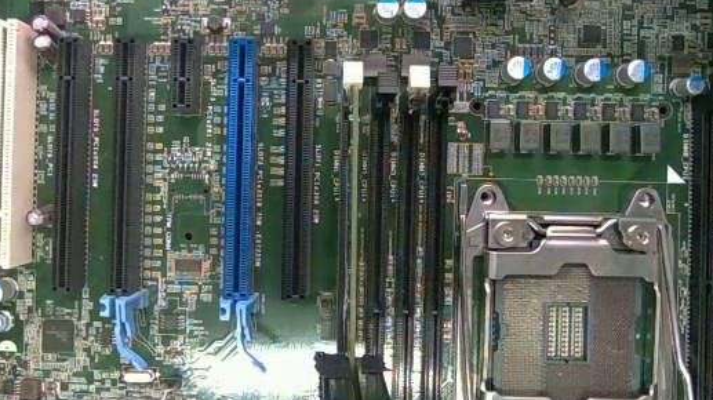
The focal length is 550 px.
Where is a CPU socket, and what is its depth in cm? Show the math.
Location: (571, 346)
Edge pixels: (455, 326), (679, 330)
Size in pixels = √((679 - 455)² + (330 - 326)²) = 224 px
True size ≈ 7.7 cm
Depth = focal length × true size / size in pixels = 550 × 7.7 / 224 = 18.9 cm
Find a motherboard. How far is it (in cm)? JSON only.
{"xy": [277, 153], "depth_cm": 19.5}
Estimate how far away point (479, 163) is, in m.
0.193
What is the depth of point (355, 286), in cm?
19.2
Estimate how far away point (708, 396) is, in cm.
18.8
